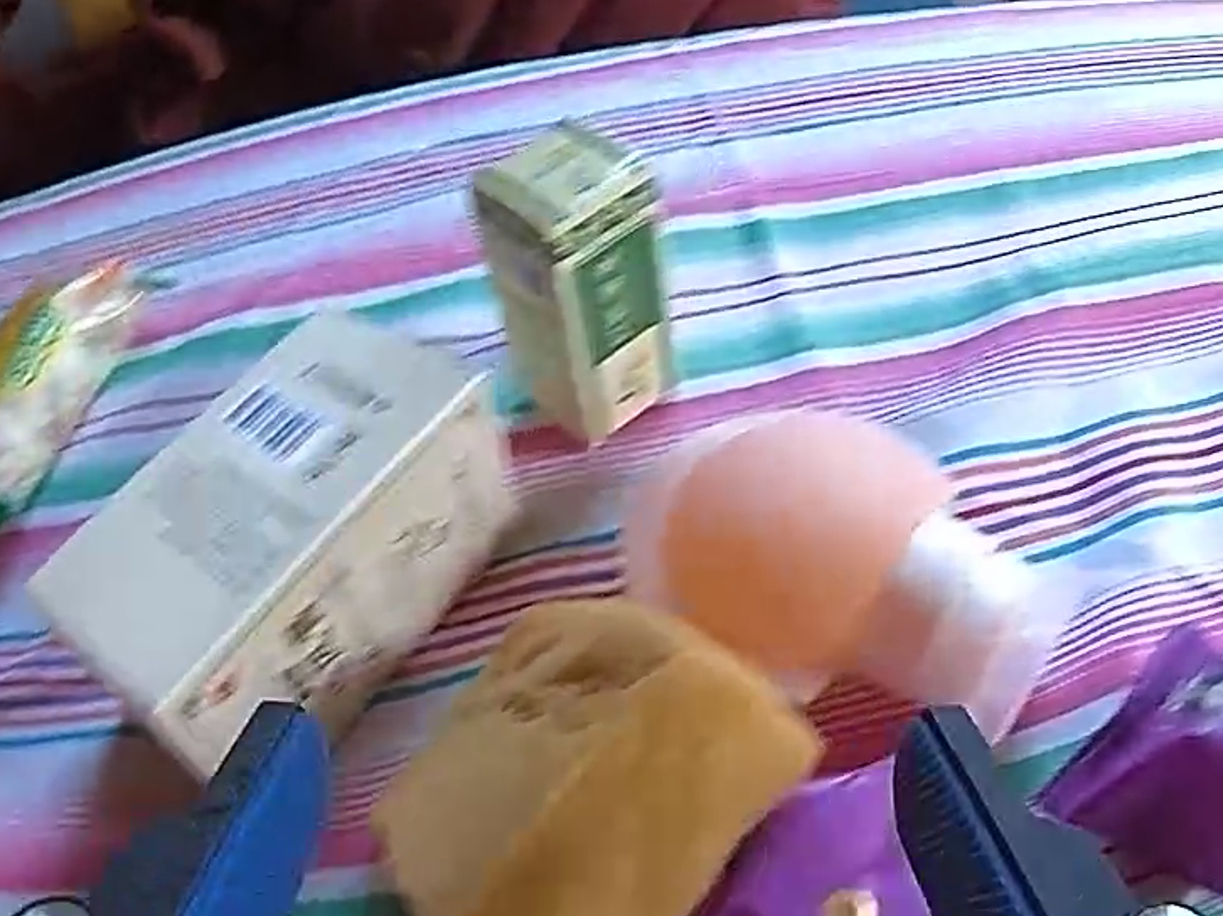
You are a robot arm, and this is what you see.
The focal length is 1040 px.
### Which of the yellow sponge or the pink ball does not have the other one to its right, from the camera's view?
The pink ball.

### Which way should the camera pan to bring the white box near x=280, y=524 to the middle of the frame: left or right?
Left.

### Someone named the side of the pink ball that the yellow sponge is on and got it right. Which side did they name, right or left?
Left.

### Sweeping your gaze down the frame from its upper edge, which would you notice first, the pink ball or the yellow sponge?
The pink ball.

